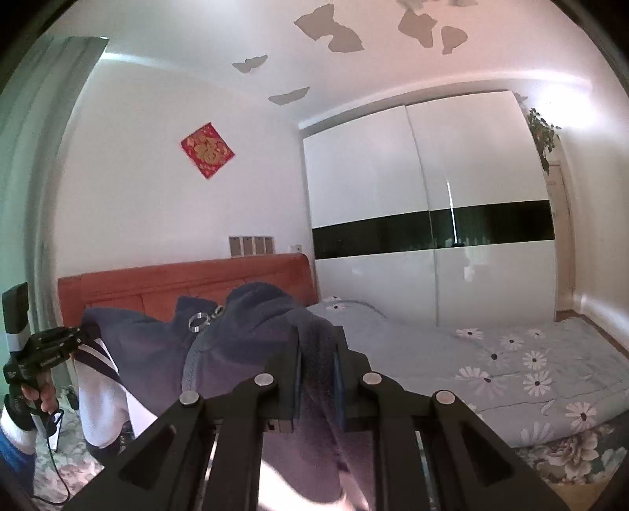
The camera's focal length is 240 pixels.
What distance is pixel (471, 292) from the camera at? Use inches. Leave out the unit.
55.7
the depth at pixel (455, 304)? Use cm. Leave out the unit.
148.0
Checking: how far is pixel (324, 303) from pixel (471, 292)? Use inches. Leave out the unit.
40.9
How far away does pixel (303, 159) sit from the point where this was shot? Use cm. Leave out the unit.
201.6
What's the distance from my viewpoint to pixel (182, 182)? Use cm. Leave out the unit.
113.6
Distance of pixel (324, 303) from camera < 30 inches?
nope
